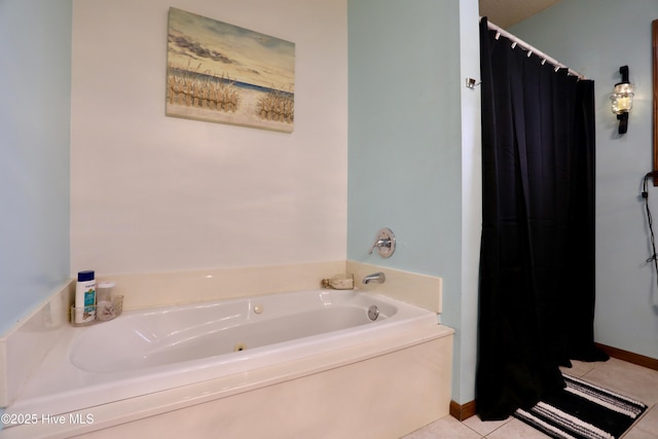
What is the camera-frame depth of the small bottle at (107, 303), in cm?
134.0
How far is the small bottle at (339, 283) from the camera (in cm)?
194.7
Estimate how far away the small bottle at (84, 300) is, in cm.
126.7
